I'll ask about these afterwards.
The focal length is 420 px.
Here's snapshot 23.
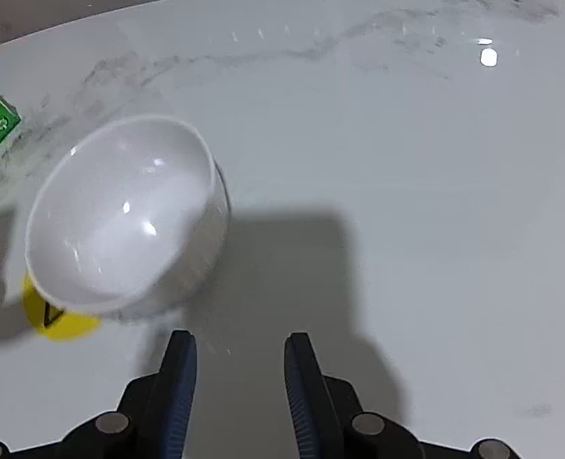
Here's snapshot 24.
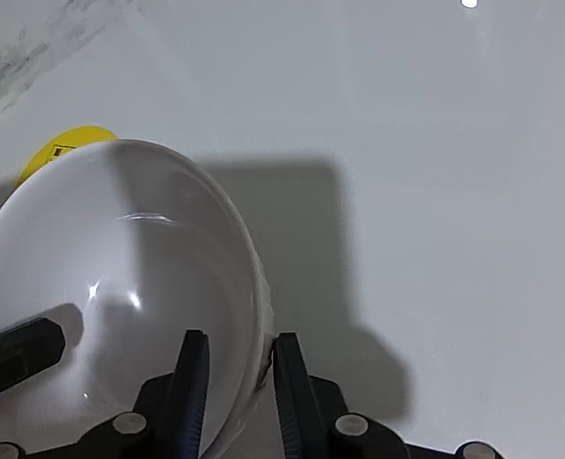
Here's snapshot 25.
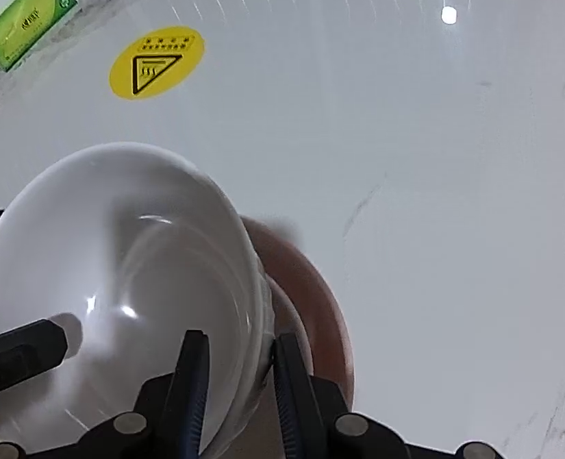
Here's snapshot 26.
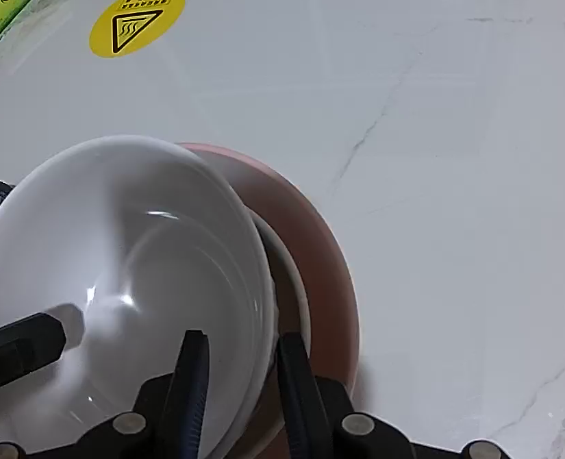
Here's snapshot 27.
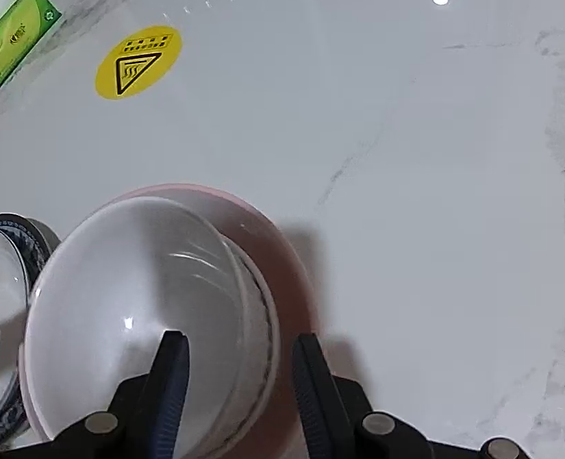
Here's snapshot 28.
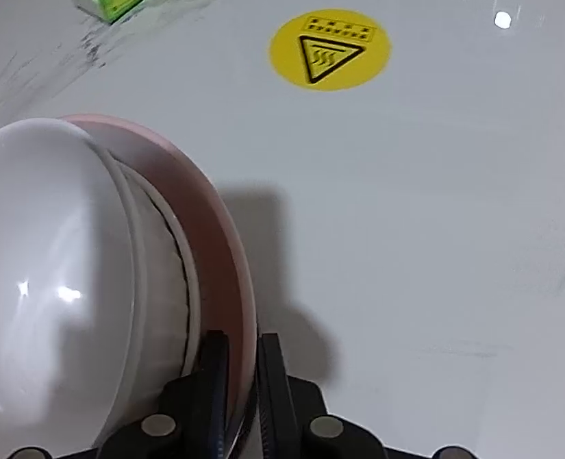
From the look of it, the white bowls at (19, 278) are 14.2 centimeters from the camera.
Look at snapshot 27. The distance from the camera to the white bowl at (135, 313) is 17.7 centimeters.
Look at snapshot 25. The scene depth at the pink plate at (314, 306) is 15.9 centimeters.
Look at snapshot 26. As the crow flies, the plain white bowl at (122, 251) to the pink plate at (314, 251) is 7.8 centimeters.
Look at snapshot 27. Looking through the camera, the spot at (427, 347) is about 21.3 centimeters away.
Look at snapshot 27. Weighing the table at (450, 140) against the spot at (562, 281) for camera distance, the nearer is the spot at (562, 281).
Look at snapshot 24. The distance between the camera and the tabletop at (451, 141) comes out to 19.0 centimeters.
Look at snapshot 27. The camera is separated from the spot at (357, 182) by 26.2 centimeters.
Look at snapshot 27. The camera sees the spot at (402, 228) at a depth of 24.3 centimeters.
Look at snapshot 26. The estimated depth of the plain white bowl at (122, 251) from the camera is 16.0 centimeters.
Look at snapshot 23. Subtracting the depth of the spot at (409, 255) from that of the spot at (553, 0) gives 7.2 centimeters.
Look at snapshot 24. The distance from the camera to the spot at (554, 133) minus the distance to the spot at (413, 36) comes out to -3.8 centimeters.
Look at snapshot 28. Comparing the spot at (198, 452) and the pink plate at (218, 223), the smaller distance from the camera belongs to the spot at (198, 452).
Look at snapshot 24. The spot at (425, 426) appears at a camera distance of 14.8 centimeters.
